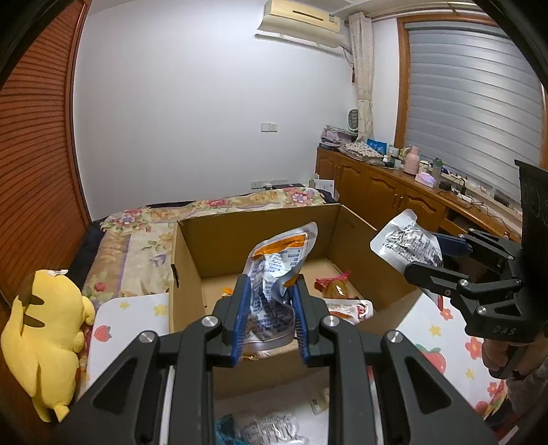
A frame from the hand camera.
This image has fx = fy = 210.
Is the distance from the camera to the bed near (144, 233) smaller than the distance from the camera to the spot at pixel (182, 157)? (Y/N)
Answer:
Y
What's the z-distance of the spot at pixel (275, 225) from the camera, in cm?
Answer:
The spot at pixel (275, 225) sits about 36.5 cm away.
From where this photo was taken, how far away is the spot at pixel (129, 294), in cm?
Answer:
Depth: 55.7 cm.
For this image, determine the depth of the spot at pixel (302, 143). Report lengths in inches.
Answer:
84.1 in from the camera.
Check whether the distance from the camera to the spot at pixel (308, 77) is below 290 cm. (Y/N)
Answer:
Y
